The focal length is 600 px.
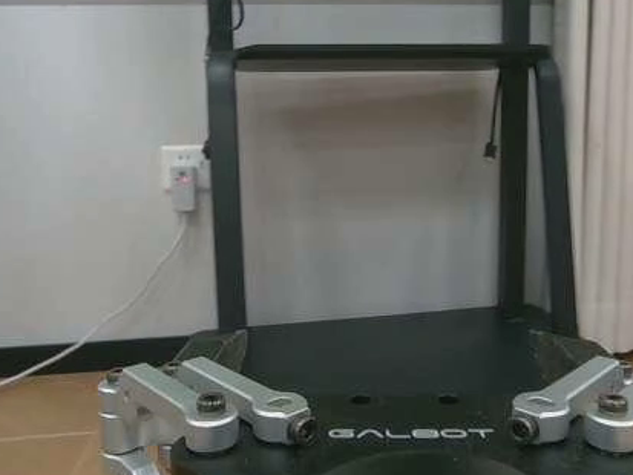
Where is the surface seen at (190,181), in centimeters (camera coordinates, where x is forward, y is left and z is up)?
(112.7, 23.1, 10.5)

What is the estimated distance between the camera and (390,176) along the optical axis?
118.9 centimetres

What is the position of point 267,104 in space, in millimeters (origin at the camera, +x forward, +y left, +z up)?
(1143, 92, 253)

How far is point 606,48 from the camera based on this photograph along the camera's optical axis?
40.12 inches

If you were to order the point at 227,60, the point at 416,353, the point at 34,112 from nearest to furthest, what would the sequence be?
the point at 227,60 < the point at 416,353 < the point at 34,112

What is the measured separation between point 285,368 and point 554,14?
2.740 feet

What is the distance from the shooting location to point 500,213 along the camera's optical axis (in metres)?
1.12

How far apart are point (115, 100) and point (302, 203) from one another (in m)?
0.40

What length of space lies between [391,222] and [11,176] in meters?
0.72

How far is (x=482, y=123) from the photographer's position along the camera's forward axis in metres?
1.18

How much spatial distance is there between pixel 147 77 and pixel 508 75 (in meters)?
0.66

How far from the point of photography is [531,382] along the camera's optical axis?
0.90m

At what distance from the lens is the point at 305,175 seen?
1177 millimetres

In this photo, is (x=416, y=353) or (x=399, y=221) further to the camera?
(x=399, y=221)

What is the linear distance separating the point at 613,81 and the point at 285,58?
1.995 ft

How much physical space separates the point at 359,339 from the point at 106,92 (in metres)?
0.65

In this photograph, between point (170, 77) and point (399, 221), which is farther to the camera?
point (399, 221)

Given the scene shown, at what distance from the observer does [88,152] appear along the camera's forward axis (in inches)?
44.83

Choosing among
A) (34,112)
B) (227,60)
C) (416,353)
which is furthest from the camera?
(34,112)

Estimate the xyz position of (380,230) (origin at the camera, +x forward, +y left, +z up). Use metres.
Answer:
(1.211, -0.131, 0.014)

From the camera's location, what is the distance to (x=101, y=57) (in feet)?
3.62

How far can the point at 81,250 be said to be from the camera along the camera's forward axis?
1.18 meters

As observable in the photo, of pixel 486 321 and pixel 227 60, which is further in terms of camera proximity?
pixel 486 321
